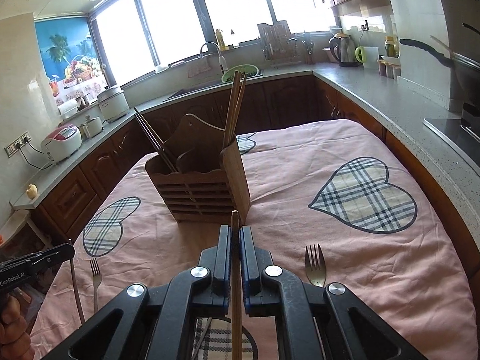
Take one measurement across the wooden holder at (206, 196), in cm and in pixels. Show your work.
True size ≈ 18.7 cm
Edges: (182, 118), (207, 222)
Size in pixels = √((207 − 182)² + (222 − 118)²) = 107 px
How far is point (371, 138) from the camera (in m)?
0.440
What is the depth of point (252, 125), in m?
1.475
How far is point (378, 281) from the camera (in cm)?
18.8
